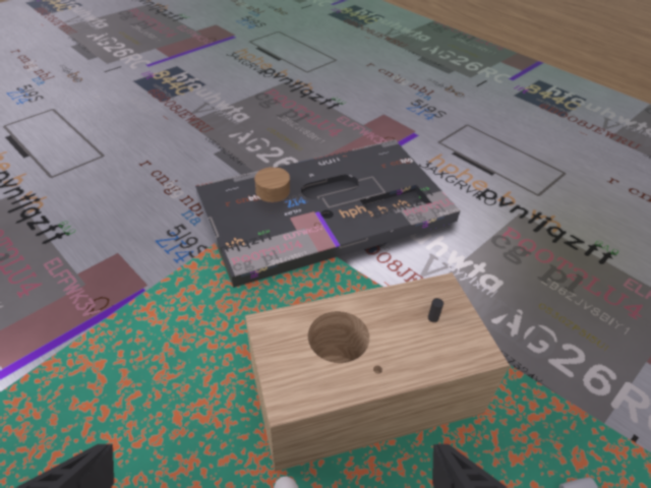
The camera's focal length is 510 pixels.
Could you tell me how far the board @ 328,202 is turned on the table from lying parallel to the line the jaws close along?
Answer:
23°
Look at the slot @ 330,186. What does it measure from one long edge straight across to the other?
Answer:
0.9 inches
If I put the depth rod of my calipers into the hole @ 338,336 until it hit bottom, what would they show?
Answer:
1.9 inches
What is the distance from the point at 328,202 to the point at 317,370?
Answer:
7.6 inches
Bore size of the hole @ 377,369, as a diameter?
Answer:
0.2 inches
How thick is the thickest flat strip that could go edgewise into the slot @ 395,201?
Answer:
1.1 inches
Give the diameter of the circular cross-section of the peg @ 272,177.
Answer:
1.2 inches
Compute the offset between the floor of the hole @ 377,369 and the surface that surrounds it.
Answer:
0.2 inches
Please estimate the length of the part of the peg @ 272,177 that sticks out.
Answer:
0.6 inches
